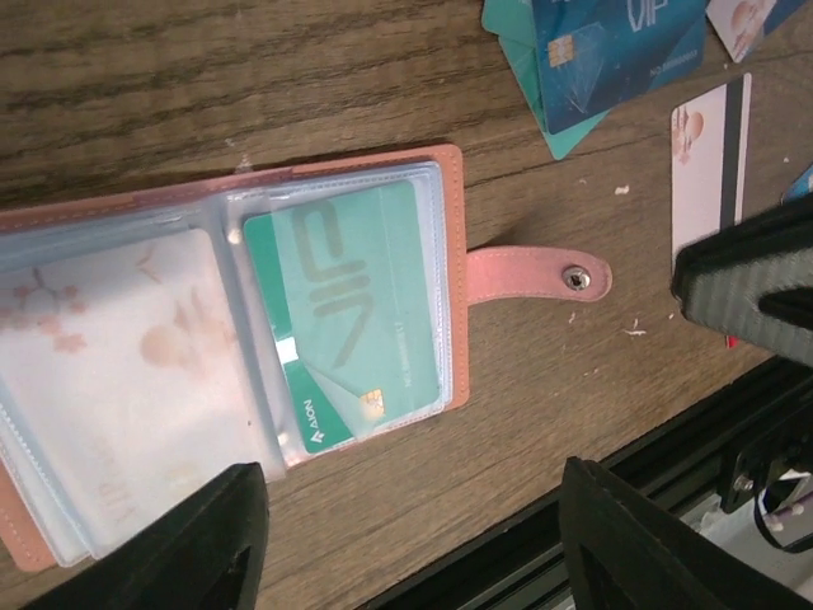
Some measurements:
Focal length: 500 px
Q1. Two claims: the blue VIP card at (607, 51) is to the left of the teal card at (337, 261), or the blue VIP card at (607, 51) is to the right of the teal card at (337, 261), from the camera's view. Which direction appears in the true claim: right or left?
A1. Right.

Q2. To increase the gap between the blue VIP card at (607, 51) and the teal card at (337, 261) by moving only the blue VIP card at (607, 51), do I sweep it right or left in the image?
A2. Right.

